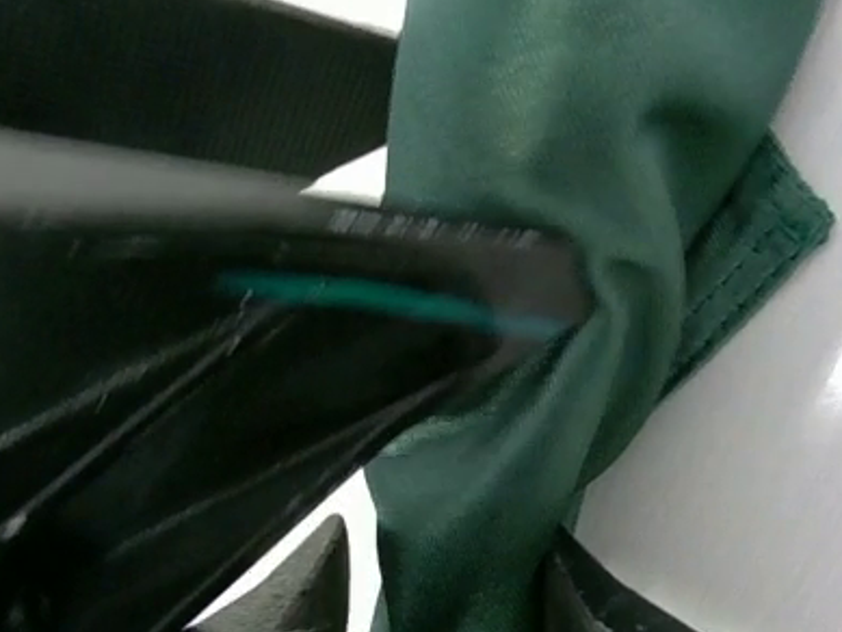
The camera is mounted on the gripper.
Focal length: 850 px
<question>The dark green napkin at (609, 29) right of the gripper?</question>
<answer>yep</answer>
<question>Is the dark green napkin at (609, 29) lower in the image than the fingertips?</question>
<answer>nope</answer>
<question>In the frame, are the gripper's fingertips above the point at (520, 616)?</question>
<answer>yep</answer>
